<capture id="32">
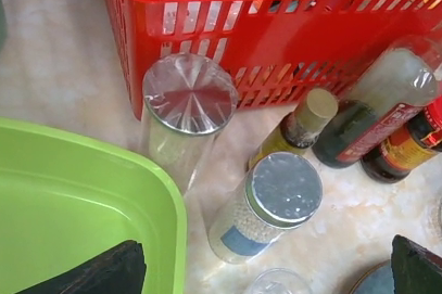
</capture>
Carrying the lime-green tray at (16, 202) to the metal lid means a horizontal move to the right in the frame.
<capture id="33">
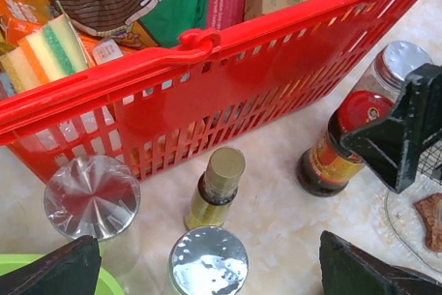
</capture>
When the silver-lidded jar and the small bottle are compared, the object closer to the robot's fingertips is the silver-lidded jar.
